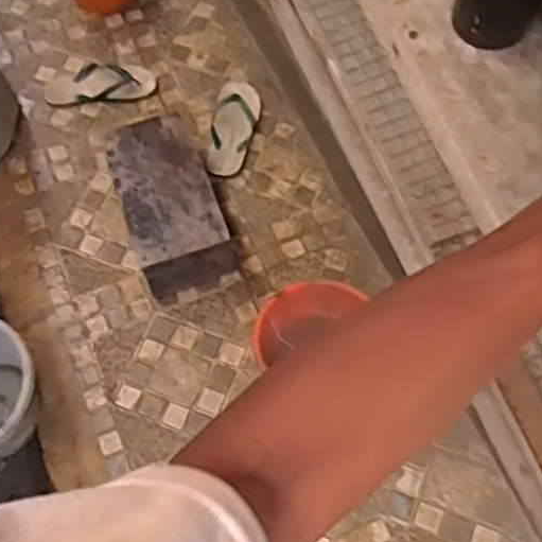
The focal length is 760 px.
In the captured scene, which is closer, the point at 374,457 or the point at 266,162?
the point at 374,457

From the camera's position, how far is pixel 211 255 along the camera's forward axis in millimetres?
1514

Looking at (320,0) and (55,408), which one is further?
(55,408)

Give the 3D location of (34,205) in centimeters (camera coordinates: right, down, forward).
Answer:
(-50.8, -14.1, 163.5)

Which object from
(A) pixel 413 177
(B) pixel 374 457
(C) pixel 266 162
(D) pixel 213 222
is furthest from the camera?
(C) pixel 266 162

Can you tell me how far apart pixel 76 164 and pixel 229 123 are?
349 mm

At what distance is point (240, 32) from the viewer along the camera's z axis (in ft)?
5.981

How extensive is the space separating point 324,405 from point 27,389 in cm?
107.9

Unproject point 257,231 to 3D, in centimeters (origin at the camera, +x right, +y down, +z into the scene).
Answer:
(-2.9, -8.3, 161.0)

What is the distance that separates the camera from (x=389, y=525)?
1.356m

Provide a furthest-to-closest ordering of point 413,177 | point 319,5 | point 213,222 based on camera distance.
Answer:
point 213,222
point 319,5
point 413,177

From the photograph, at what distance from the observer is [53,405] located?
1471 millimetres

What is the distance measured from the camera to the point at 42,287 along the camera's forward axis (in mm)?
1561

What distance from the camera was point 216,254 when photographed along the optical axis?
1533 mm

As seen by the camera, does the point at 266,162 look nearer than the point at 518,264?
No

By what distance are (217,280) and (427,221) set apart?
1.076 metres

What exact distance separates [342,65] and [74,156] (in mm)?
1229

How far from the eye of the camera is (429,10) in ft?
1.722

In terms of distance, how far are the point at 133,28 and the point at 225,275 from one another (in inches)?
27.33

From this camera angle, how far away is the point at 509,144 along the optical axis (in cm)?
48.4

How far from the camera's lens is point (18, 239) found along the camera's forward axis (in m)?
1.605

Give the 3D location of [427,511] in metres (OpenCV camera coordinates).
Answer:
(0.282, 0.433, 1.357)

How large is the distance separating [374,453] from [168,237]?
115.6cm
